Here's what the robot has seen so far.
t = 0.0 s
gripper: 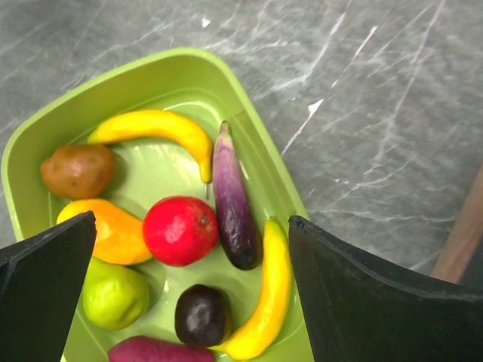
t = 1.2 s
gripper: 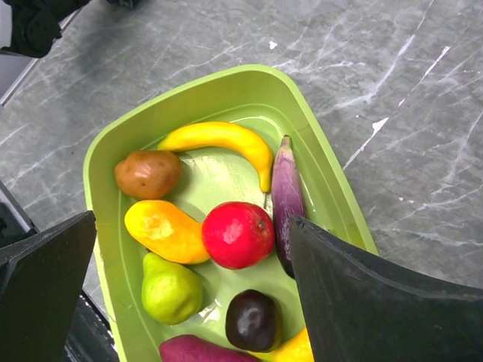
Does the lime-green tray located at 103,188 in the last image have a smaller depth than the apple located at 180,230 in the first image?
No
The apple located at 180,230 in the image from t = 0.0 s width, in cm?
7.8 centimetres
